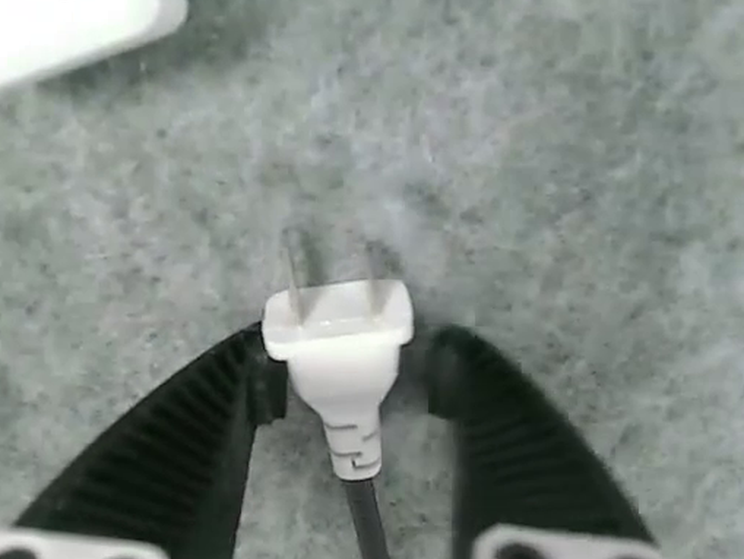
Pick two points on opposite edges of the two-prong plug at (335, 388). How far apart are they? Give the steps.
Actual size ≈ 3.6 cm
Edge pixels: (333, 471), (338, 282)
Size in pixels = √((338 - 333)² + (471 - 282)²) = 189 px
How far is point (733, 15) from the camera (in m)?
0.106
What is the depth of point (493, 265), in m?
0.119
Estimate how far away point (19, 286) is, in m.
0.109
